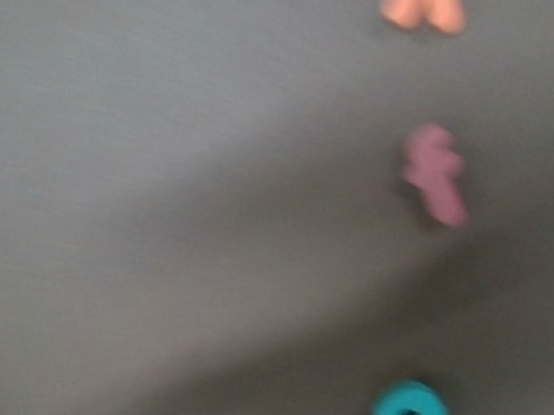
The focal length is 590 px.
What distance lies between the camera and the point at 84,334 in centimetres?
21.1

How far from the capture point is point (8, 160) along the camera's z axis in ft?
0.667

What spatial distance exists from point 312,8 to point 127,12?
0.195 feet

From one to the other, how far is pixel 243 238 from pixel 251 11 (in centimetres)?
7.5

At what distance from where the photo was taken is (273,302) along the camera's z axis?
21.0 centimetres

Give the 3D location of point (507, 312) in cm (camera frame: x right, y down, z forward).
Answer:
(8.4, 3.8, 21.0)

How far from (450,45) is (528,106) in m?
0.034

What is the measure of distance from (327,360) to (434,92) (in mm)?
101

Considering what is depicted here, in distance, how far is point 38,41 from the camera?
19.8cm

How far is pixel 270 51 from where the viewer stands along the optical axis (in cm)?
19.8

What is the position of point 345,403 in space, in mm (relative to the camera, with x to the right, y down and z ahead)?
(26, 73, 215)

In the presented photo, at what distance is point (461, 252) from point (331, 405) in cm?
7.4

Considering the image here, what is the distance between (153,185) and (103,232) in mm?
24

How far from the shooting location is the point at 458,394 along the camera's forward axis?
0.214 meters

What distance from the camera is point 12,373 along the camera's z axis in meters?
0.213

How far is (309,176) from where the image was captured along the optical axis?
0.668 ft

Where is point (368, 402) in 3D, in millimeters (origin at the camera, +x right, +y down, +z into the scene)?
(34, 73, 215)

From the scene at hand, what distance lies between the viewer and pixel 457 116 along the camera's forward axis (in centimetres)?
20.0
